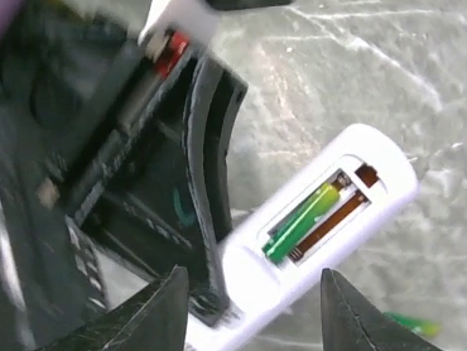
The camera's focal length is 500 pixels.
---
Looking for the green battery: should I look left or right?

Right

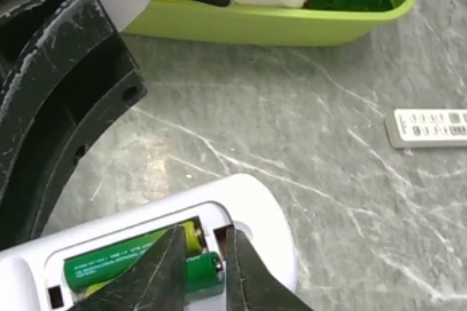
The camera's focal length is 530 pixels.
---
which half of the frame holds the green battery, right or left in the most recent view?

Left

